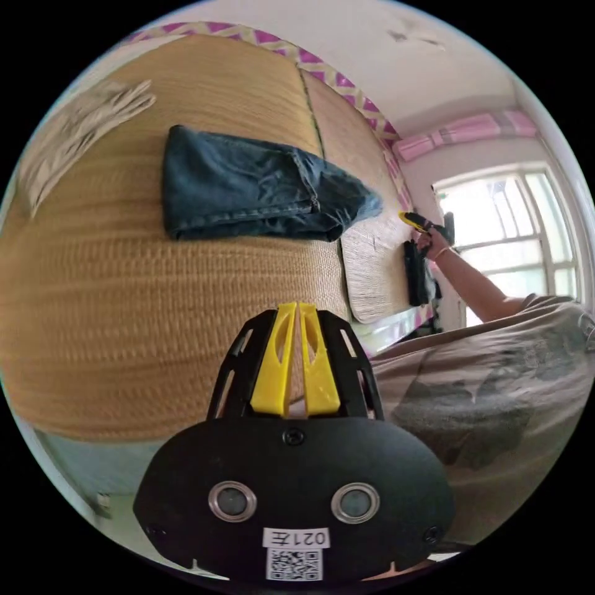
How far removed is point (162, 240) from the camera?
0.872ft

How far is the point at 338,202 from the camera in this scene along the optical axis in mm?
566

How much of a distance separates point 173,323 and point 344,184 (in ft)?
2.402

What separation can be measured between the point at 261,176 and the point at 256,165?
0.141 ft

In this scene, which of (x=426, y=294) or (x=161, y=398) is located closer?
(x=161, y=398)

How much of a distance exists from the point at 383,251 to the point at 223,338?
0.936m

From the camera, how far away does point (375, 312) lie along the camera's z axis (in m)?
0.790

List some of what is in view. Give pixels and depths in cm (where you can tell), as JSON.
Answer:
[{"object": "pink striped curtain", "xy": [462, 131]}, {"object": "wide bed", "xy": [154, 322], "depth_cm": 25.4}]

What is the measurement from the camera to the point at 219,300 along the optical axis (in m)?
0.338

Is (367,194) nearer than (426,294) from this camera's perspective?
Yes

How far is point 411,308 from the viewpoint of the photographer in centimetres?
120.9

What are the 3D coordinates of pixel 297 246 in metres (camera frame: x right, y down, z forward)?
(-0.005, -0.165, 0.483)

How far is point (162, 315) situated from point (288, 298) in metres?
0.292

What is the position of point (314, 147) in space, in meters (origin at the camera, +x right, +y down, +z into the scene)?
(0.067, -0.707, 0.598)

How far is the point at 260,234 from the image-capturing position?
40.7 cm

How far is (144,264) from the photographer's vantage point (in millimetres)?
245

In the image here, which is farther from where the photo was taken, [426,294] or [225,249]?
[426,294]

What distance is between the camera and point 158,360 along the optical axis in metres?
0.249
